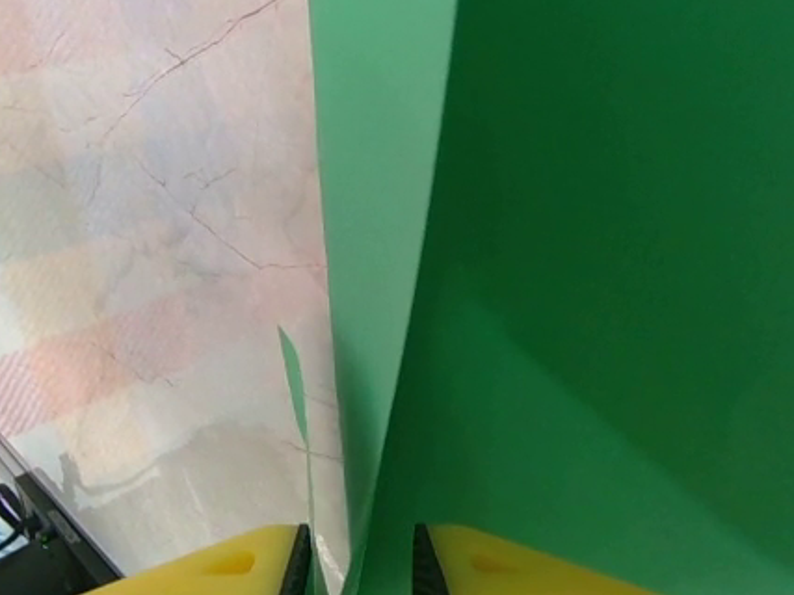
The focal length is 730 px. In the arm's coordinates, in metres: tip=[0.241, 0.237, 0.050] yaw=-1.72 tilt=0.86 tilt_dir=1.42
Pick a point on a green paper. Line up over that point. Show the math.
Green paper: at (633, 77)
Going straight down, the gripper lands at: (546, 433)
Offset right in the picture ≈ 0.006 m
Offset up in the picture ≈ 0.055 m
Picture right, in the arm's axes = (cos(yaw), sin(yaw)) = (cos(-1.72), sin(-1.72)) = (-0.149, -0.989)
Picture up, in the arm's axes = (-sin(yaw), cos(yaw)) = (0.989, -0.149)
Move = offset right × picture right + offset up × picture up = 0.006 × (-0.149, -0.989) + 0.055 × (0.989, -0.149) = (0.054, -0.014) m
Target = tip + move = (0.241, 0.237) + (0.054, -0.014) = (0.295, 0.223) m
Length of the move = √(0.054² + (-0.014)²) = 0.056 m
Lined up before the move (within 0.02 m)? 0.056 ≥ 0.02, so no
